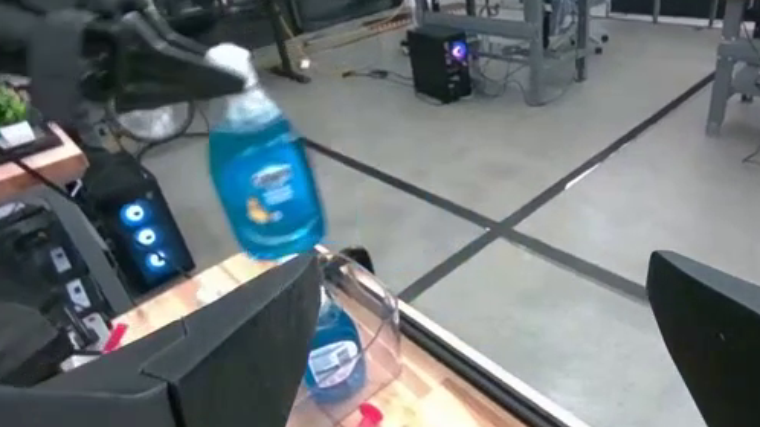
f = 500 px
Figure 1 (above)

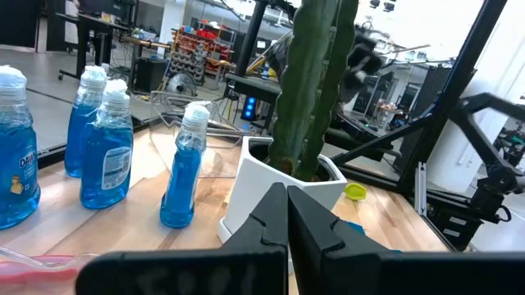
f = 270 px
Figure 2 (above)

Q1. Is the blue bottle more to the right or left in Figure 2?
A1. left

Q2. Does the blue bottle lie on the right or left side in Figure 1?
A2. left

